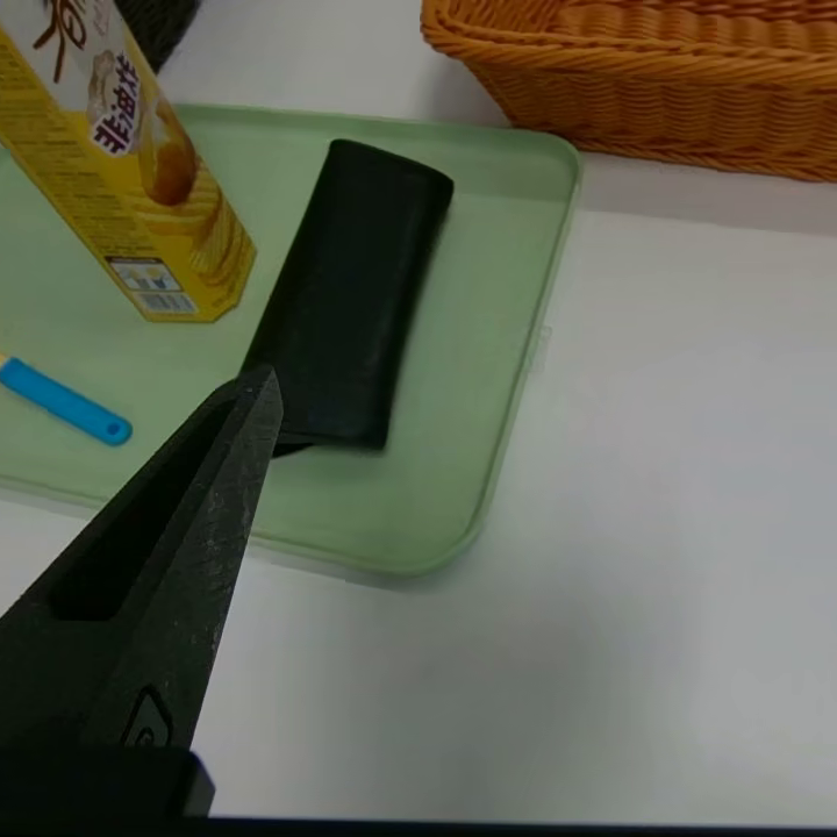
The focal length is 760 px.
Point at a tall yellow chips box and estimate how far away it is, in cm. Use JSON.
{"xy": [42, 62], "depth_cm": 26.7}
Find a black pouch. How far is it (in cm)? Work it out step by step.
Pixel: (341, 306)
Edge pixels: (275, 287), (409, 322)
Size in pixels = √((409 - 275)² + (322 - 287)²) = 138 px
Physical size ≈ 6.6 cm
Depth = focal length · physical size / size in pixels = 760 · 6.6 / 138 = 36.3 cm
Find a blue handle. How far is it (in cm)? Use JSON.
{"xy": [72, 408], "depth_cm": 36.3}
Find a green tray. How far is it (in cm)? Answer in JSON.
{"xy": [378, 513], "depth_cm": 33.0}
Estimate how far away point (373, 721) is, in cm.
28.9
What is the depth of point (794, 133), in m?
0.369
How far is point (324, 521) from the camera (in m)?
0.331
